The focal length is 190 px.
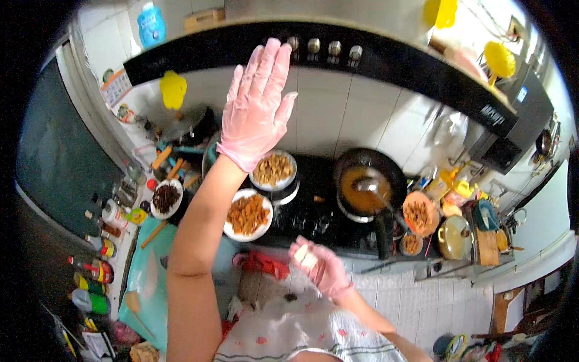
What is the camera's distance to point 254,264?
1.103 metres

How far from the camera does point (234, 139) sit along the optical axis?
22.9 centimetres

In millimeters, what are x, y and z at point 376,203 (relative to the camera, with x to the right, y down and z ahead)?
(326, 65, 752)

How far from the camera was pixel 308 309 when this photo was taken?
0.349 m

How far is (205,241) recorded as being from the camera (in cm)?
24.4

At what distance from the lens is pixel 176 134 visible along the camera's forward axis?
0.658 meters

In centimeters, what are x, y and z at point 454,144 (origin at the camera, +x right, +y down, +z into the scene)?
(72.9, -20.7, 63.6)

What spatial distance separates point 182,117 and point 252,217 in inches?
20.98

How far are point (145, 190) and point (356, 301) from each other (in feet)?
3.563

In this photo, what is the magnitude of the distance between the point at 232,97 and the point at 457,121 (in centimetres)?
83.8

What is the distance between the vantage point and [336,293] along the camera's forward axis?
1.140 feet

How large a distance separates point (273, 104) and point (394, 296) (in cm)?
173.9

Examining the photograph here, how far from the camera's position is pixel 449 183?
80.1 centimetres

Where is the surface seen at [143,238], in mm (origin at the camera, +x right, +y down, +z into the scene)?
(-824, 263, 685)

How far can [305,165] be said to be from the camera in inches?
34.04

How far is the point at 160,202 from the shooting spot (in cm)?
76.0
